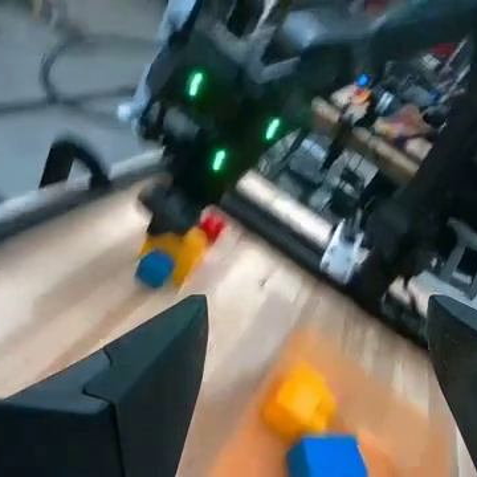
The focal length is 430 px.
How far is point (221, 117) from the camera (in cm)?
36.9
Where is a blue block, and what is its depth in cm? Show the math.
Pixel: (325, 456)
Endpoints: (286, 455), (361, 455)
Size in the image = 361 - 286 = 75 px
Physical size ≈ 6.7 cm
Distance from the camera = focal length × physical size / size in the image = 430 × 6.7 / 75 = 38.4 cm
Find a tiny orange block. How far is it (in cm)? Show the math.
Pixel: (298, 410)
Endpoints: (281, 435), (324, 377)
Size in the image = √((324 - 281)² + (435 - 377)²) = 72 px
Physical size ≈ 7.4 cm
Distance from the camera = focal length × physical size / size in the image = 430 × 7.4 / 72 = 44.2 cm
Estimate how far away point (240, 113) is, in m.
0.377
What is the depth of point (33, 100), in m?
2.422
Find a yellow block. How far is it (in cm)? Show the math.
Pixel: (183, 247)
Endpoints: (157, 234), (198, 264)
Size in the image = √((198 - 157)² + (264 - 234)²) = 51 px
Physical size ≈ 5.7 cm
Distance from the camera = focal length × physical size / size in the image = 430 × 5.7 / 51 = 48.1 cm
